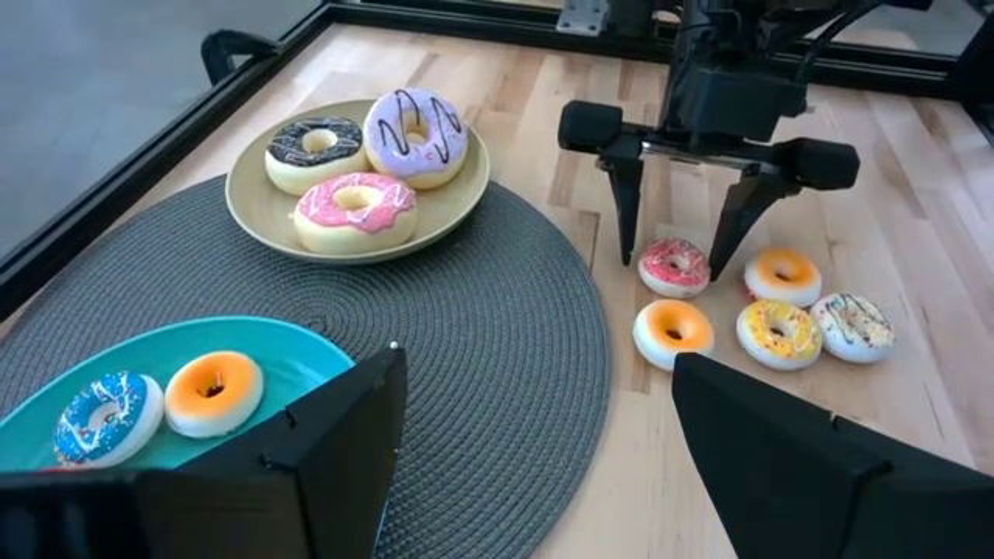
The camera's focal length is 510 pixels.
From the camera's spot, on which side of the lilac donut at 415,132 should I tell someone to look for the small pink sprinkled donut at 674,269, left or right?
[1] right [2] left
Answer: [1] right
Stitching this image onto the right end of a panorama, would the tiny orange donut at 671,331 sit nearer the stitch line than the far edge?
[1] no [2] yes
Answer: [1] no
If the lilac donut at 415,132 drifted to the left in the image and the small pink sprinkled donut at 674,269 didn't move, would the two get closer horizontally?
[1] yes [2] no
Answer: [2] no
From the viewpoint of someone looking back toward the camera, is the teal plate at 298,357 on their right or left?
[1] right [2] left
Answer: [1] right
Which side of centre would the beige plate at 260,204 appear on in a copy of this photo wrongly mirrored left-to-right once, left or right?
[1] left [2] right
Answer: [2] right
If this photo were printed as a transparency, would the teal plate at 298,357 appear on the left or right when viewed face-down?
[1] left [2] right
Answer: [2] right
